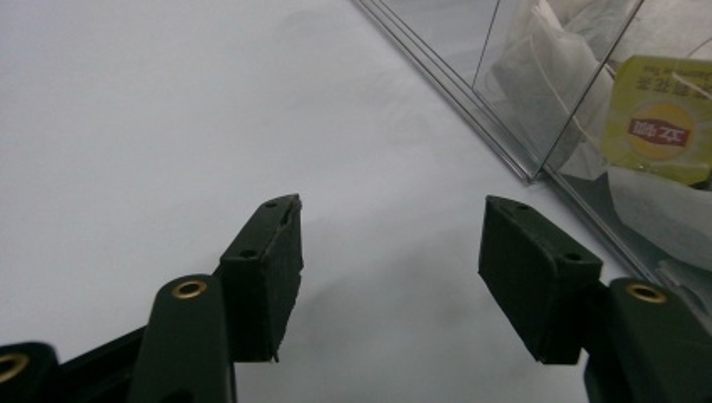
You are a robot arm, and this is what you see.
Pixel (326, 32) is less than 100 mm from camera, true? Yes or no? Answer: no
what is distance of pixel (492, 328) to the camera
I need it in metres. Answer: approximately 0.112 m
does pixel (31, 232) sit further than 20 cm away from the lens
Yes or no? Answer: no
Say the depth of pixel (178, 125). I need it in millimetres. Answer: approximately 165 mm
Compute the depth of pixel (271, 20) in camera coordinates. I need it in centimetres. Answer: approximately 22.0 cm
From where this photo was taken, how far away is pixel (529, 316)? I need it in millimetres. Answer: approximately 74 mm
